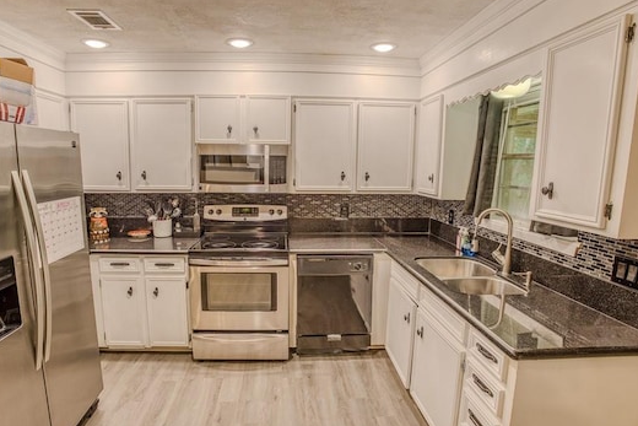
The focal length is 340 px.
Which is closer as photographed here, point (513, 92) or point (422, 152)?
point (513, 92)

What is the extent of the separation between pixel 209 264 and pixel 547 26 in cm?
248

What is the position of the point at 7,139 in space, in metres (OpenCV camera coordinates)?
(-1.31, -0.31, 1.35)

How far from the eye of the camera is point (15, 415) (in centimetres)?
141

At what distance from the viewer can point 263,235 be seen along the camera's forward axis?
3131 mm

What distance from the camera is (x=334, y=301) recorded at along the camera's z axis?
2826mm

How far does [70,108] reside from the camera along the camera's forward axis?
2.76m

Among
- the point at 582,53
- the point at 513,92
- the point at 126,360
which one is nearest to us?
the point at 582,53

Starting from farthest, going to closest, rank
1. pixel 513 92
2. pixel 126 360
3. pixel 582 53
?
pixel 126 360 → pixel 513 92 → pixel 582 53

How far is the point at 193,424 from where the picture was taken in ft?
6.90

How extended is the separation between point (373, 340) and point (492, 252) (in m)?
1.19

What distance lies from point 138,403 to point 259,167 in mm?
1929

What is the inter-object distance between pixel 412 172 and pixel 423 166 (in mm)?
168

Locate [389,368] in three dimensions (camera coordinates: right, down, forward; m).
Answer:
(0.54, 1.23, 2.79)

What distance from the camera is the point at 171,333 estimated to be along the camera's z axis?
2732 millimetres

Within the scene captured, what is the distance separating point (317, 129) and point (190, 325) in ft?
6.39

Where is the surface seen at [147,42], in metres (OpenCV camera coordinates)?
(-1.31, -1.30, 2.51)

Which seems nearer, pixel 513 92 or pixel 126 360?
pixel 513 92

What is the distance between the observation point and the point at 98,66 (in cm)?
275

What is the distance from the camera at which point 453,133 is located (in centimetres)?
270

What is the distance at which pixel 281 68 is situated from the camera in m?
2.88

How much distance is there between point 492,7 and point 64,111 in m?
3.22
